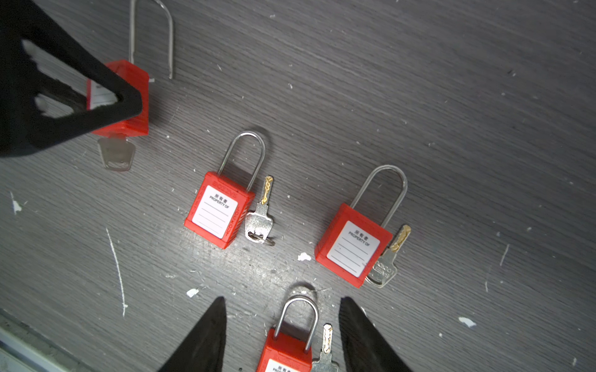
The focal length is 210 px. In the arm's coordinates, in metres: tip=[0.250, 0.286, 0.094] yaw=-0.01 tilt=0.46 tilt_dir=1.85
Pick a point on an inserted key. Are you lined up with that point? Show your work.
Inserted key: at (115, 154)
Where the gripper would land: (296, 248)
Offset right in the picture ≈ -0.137 m
Offset up in the picture ≈ 0.074 m
Picture right, in the arm's axes = (cos(yaw), sin(yaw)) = (cos(-0.01), sin(-0.01)) = (1.000, -0.010)
Picture up, in the arm's axes = (-sin(yaw), cos(yaw)) = (0.010, 1.000)
Move = offset right × picture right + offset up × picture up = -0.137 × (1.000, -0.010) + 0.074 × (0.010, 1.000) = (-0.136, 0.075) m
Goal = tip + move = (0.250, 0.286) + (-0.136, 0.075) = (0.114, 0.361) m
Length of the move = √((-0.136)² + 0.075²) = 0.155 m
Lined up (within 0.02 m)? 0.155 ≥ 0.02, so no
